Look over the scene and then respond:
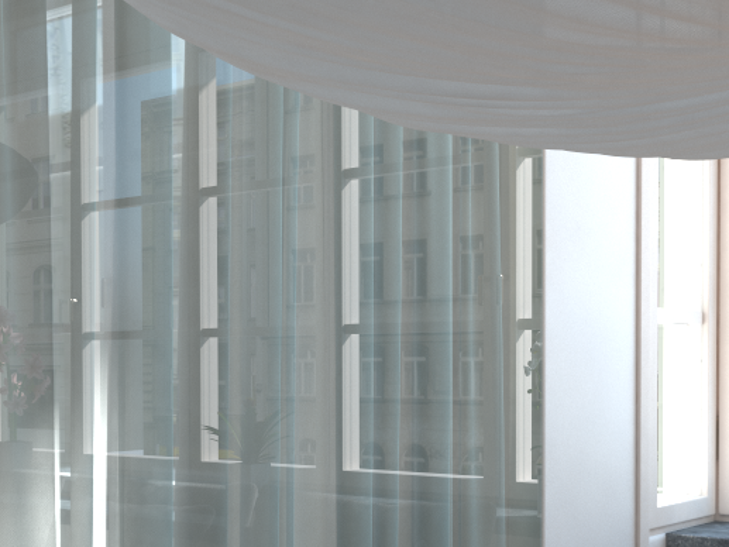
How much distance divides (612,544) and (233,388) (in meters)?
1.36

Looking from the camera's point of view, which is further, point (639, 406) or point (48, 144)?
point (639, 406)

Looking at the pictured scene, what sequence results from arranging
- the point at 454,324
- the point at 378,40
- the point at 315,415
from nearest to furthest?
the point at 378,40 < the point at 315,415 < the point at 454,324

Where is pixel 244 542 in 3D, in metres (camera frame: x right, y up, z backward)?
(-0.19, -0.43, -1.95)

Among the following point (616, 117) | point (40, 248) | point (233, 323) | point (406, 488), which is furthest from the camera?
point (406, 488)

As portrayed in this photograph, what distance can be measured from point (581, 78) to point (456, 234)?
156 cm

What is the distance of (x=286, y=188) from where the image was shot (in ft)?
6.81

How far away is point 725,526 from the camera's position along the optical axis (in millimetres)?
3310

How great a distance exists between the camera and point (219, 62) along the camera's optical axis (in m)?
1.96

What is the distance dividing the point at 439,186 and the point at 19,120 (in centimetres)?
98

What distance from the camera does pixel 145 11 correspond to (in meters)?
1.04

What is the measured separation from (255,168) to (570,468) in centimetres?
118

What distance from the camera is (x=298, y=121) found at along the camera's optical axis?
2.11 m

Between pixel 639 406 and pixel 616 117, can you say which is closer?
pixel 616 117

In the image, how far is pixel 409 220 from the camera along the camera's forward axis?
235cm

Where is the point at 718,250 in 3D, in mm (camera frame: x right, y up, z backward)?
(978, 61, -3498)

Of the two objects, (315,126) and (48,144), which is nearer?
(48,144)

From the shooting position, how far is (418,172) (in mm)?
2376

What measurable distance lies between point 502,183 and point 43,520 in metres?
1.31

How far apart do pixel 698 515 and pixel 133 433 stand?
2.03 meters

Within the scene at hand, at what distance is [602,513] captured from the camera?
2.91 metres

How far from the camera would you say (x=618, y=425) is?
299cm

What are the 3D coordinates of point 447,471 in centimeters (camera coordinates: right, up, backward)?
(16, -39, -241)
